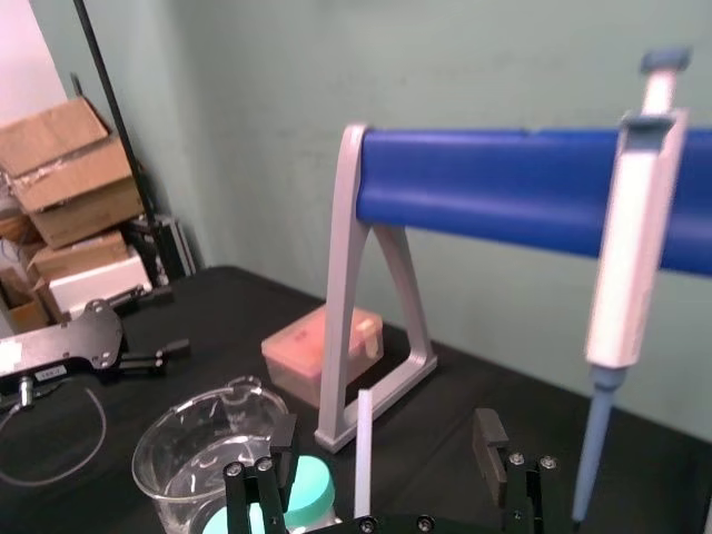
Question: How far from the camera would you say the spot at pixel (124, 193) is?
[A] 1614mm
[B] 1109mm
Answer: [A]

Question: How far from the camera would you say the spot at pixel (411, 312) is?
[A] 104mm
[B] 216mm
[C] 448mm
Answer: [C]

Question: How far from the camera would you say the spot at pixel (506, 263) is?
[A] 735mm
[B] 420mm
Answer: [A]

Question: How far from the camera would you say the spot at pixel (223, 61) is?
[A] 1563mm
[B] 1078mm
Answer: [B]

